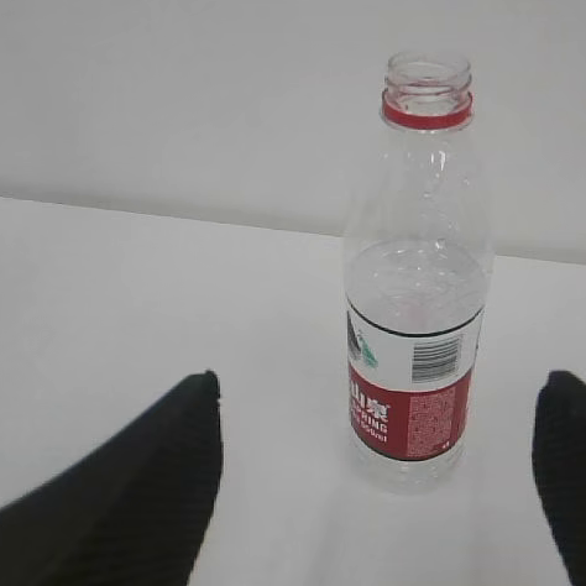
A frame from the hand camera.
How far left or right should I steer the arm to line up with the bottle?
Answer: right 1.9 centimetres
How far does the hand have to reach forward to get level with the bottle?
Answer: 11.5 centimetres
